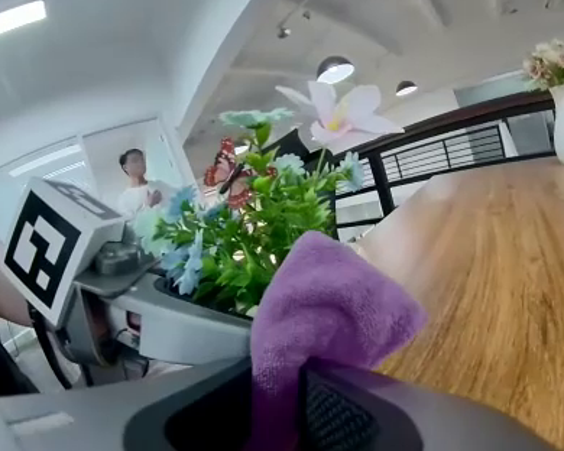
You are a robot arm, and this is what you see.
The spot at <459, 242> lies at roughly 0.249 metres from the camera.
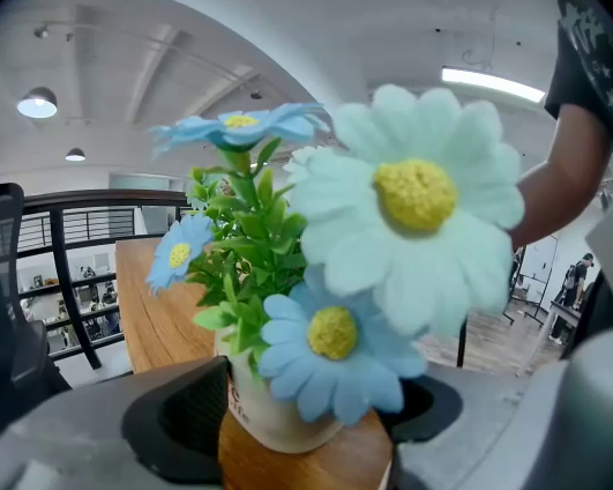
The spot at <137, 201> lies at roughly 0.613 metres from the camera.
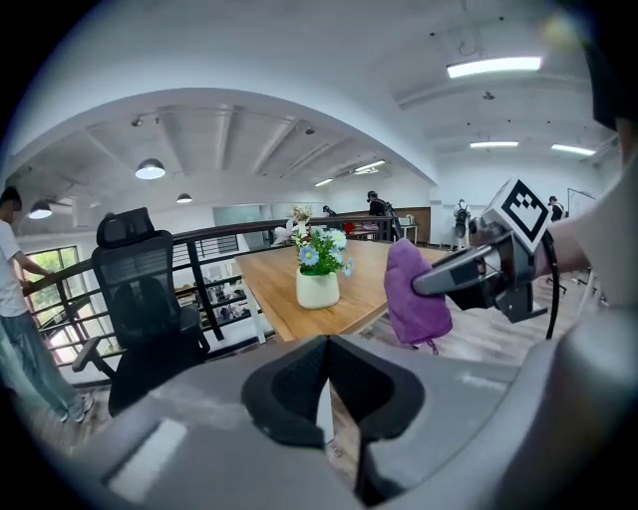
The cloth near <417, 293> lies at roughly 0.176 metres from the camera.
